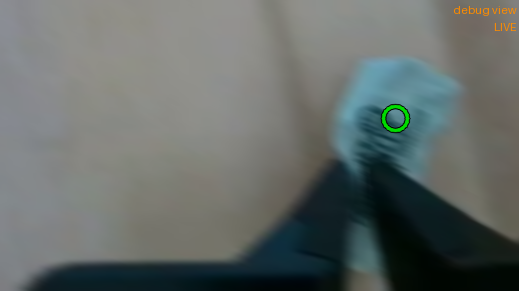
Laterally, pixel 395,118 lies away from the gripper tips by 1 centimeter to the right.
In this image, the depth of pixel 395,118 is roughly 10 centimeters.
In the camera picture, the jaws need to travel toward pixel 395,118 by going up.
